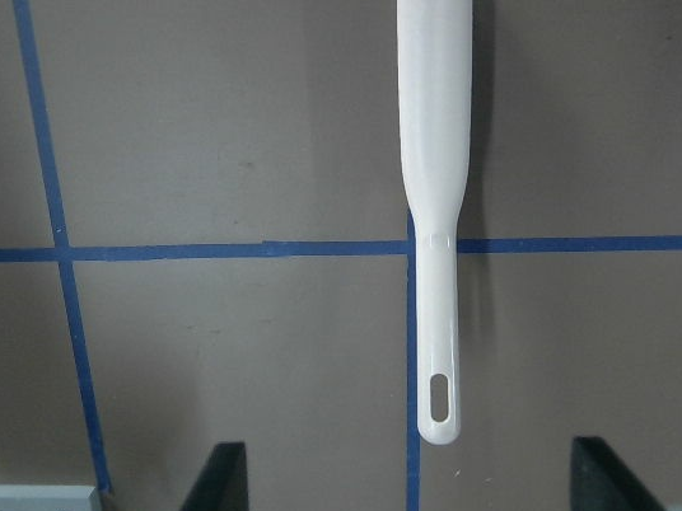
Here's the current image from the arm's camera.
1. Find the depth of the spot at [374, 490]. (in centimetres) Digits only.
45.7
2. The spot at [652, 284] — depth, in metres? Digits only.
0.392
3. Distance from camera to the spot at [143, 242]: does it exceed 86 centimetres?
no
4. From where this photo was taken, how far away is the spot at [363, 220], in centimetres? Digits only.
39.1
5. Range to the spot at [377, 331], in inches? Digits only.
16.4
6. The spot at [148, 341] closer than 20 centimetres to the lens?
no
